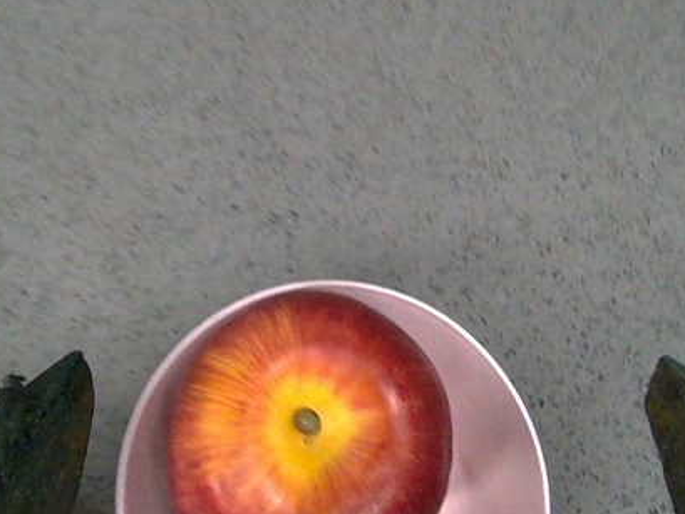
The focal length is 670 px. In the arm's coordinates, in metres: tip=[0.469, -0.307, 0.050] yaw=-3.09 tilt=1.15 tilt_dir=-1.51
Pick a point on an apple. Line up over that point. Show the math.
Apple: pixel (312, 439)
Going straight down, the gripper lands at: (340, 503)
Offset right in the image ≈ -0.007 m
Offset up in the image ≈ 0.013 m
Image right, in the arm's axes = (cos(yaw), sin(yaw)) = (cos(-3.09), sin(-3.09)) = (-0.999, -0.052)
Image up, in the arm's axes = (-sin(yaw), cos(yaw)) = (0.052, -0.999)
Move = offset right × image right + offset up × image up = -0.007 × (-0.999, -0.052) + 0.013 × (0.052, -0.999) = (0.008, -0.013) m
Target = tip + move = (0.469, -0.307) + (0.008, -0.013) = (0.477, -0.320) m
Length of the move = √(0.008² + (-0.013)²) = 0.015 m
Lined up before moving (within 0.02 m)? 0.015 < 0.02, so yes
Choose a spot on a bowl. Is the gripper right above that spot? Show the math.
Bowl: pixel (503, 509)
Going straight down, the gripper lands at: (340, 503)
Offset right in the image ≈ 0.050 m
Offset up in the image ≈ 0.009 m
Image right, in the arm's axes = (cos(yaw), sin(yaw)) = (cos(-3.09), sin(-3.09)) = (-0.999, -0.052)
Image up, in the arm's axes = (-sin(yaw), cos(yaw)) = (0.052, -0.999)
Move = offset right × image right + offset up × image up = 0.050 × (-0.999, -0.052) + 0.009 × (0.052, -0.999) = (-0.049, -0.012) m
Target = tip + move = (0.469, -0.307) + (-0.049, -0.012) = (0.420, -0.319) m
Length of the move = √((-0.049)² + (-0.012)²) = 0.050 m
Lined up (within 0.02 m)? 0.050 ≥ 0.02, so no
